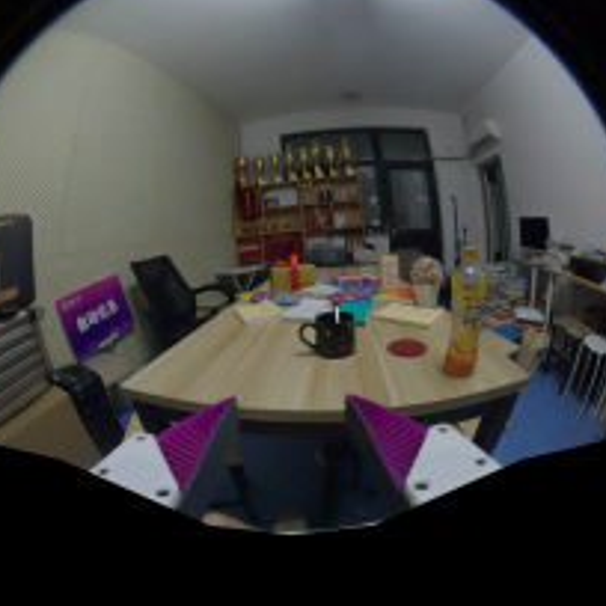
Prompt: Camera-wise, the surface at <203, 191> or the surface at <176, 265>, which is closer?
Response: the surface at <176, 265>

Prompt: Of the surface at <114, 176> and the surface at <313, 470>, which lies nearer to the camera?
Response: the surface at <313, 470>

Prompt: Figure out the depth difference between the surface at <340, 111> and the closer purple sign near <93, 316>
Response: 1.91 meters

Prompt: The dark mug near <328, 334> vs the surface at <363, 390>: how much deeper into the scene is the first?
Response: 0.13 meters

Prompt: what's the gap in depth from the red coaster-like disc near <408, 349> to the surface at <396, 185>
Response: 2.89 meters

